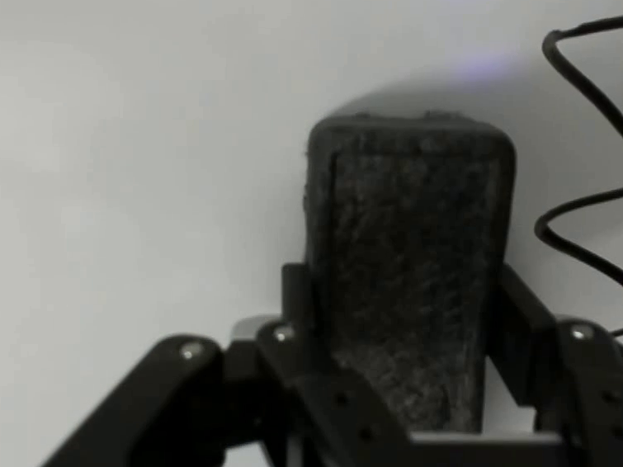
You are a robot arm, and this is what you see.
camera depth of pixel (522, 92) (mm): 190
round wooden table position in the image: Not in the image
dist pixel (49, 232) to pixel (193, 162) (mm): 54
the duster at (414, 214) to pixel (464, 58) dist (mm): 66
